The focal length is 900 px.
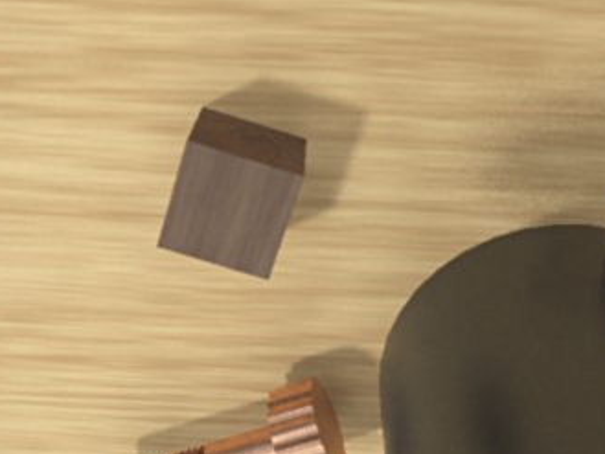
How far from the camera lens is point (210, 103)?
17.9 centimetres

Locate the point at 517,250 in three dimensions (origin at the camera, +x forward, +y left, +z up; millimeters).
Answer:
(180, -42, -5)

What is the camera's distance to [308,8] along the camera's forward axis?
171 mm

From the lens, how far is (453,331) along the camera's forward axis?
16.8cm

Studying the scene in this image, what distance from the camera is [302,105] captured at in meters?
0.179

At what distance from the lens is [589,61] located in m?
0.174

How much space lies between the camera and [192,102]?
0.179 m

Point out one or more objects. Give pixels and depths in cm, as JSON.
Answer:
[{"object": "block", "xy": [234, 193], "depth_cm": 16.3}, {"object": "bolt", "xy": [285, 445], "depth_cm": 18.5}]

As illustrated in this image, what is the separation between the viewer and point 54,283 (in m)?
0.196

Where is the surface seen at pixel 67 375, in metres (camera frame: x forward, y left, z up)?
(0.205, 0.054, -0.034)

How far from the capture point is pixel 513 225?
0.615ft
